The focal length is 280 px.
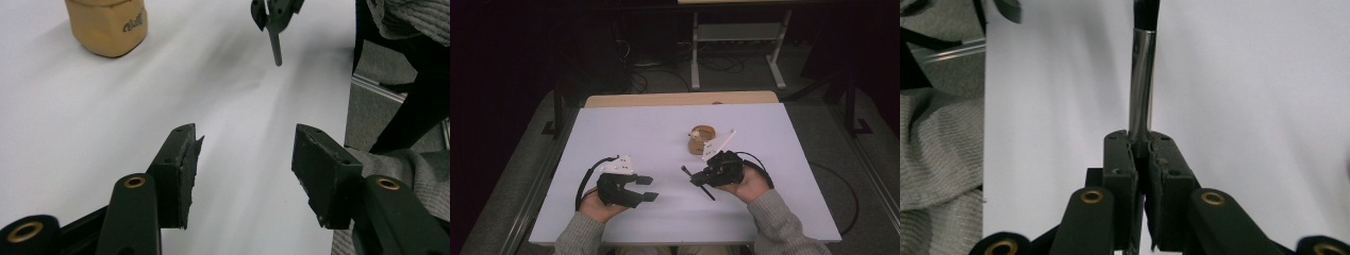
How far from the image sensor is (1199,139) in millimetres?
223

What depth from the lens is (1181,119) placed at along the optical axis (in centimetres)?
23.2

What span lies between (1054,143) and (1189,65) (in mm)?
140

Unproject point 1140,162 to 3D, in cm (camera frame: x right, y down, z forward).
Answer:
(0.5, 1.2, 9.4)

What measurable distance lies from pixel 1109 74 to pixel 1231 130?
0.12 metres

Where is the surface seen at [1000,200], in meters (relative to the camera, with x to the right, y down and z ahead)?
(-0.098, 0.057, 0.209)

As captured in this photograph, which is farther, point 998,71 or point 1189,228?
point 998,71

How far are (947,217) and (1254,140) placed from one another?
30.3 cm

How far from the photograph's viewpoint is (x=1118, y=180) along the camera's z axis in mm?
76

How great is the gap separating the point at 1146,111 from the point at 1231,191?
0.14 m

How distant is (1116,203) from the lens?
76 millimetres

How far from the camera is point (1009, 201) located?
8.17 inches

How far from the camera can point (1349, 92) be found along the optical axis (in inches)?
9.19

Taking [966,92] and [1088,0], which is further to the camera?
[966,92]

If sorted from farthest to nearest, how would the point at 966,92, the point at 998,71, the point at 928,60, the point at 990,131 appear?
the point at 928,60
the point at 966,92
the point at 998,71
the point at 990,131

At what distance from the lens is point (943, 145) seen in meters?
0.31

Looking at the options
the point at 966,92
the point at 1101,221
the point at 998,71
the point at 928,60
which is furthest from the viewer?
the point at 928,60

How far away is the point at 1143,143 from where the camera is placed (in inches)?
3.73

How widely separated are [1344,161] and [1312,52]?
10.3cm

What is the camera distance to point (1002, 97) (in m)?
0.25

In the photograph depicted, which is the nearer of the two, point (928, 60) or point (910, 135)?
point (910, 135)

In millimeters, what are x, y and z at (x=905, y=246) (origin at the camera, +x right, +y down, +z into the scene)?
(-210, 114, 246)

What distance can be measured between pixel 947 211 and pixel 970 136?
96 mm
